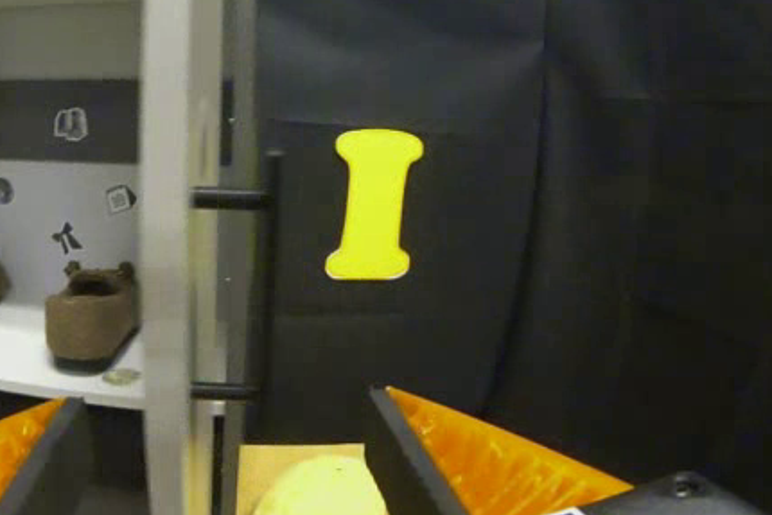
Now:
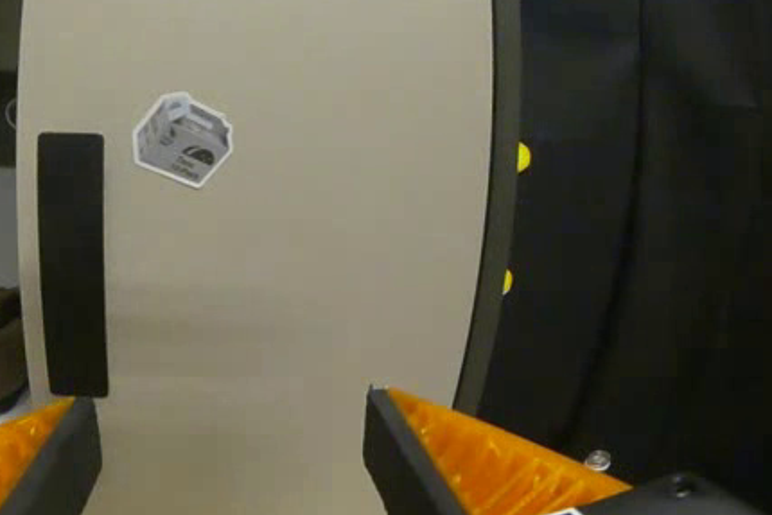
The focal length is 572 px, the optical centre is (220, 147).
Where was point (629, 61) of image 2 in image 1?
[532, 58]
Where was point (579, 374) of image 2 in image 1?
[492, 356]
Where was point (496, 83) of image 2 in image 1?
[229, 86]
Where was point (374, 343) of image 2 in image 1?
hidden
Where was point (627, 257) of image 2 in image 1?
[534, 243]
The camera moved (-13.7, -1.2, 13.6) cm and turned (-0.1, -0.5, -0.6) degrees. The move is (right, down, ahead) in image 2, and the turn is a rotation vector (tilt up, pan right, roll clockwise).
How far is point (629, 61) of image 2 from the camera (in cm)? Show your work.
In image 1: (532, 58)
Lens distortion: too large to triangulate
Depth by eye ≈ 85.8 cm
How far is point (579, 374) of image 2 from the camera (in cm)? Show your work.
In image 1: (492, 356)
Lens distortion: too large to triangulate
Depth by eye ≈ 87.4 cm
